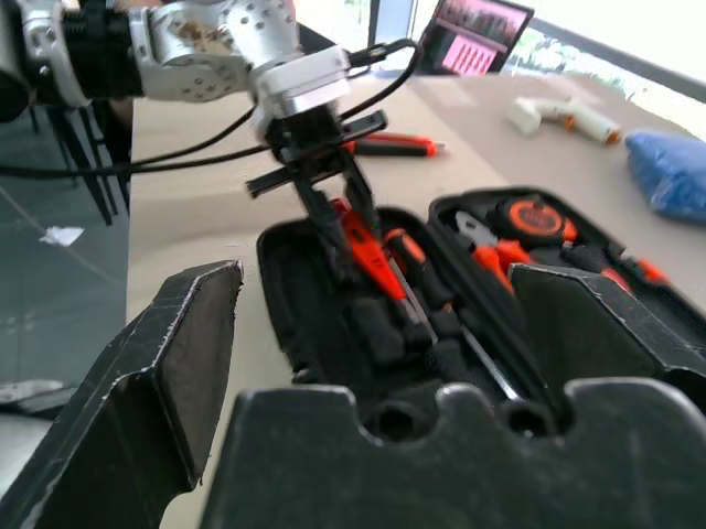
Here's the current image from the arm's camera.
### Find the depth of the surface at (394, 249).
Around 34.1 centimeters

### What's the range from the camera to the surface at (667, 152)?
Around 47.4 centimeters

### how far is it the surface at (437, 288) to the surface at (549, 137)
Around 39.3 centimeters

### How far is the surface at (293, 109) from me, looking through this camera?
Around 25.9 centimeters

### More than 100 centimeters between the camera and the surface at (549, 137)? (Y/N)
N

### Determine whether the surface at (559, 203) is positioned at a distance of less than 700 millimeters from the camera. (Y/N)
Y

